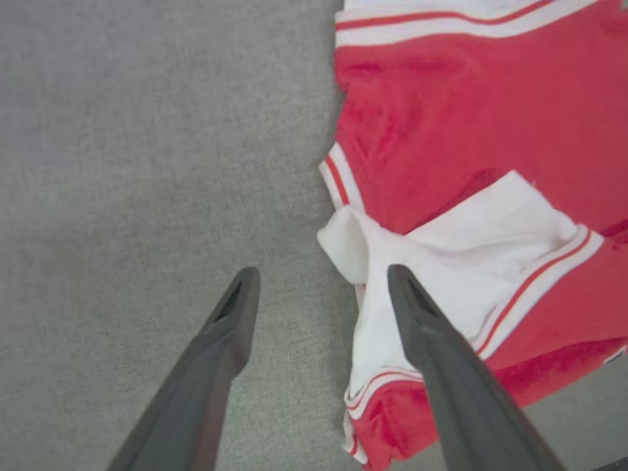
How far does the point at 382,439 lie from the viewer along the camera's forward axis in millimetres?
171

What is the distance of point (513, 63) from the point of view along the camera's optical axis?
0.531 ft

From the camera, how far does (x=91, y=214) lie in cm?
16.7

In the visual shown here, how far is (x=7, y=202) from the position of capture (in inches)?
6.60

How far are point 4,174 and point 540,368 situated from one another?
0.318m

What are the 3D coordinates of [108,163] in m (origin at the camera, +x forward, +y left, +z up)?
(0.167, 0.106, 0.037)

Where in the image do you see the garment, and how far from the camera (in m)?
[498, 97], 0.163 m

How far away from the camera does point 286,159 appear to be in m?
0.169

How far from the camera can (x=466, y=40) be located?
159mm

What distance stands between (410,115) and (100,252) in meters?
0.174

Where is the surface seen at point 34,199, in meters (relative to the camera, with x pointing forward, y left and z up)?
(0.167, 0.145, 0.019)

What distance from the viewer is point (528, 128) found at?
16.7 centimetres

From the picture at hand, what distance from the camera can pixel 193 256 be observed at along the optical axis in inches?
6.64

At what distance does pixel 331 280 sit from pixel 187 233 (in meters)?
0.079

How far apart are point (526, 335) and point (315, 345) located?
4.71 inches
